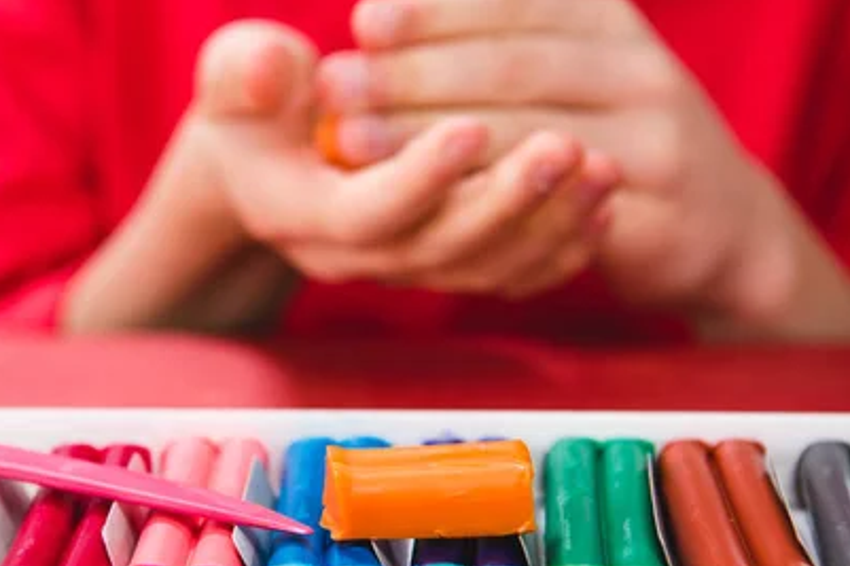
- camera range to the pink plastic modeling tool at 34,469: 0.379 m.
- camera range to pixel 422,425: 0.395 m.
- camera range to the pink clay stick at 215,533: 0.364 m.
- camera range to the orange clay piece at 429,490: 0.357 m.
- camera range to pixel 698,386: 0.461 m.
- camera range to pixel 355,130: 0.448 m.
